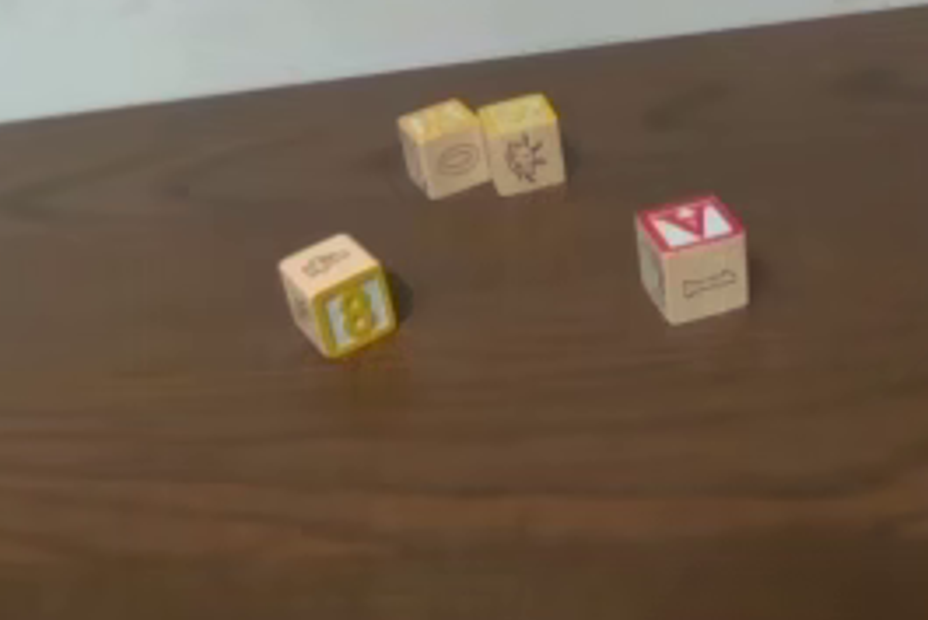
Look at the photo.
Ignore everything else; how wide is the block at 330,274?

3.7 centimeters

Let me know the depth of the block at 330,274.

41.0 centimeters

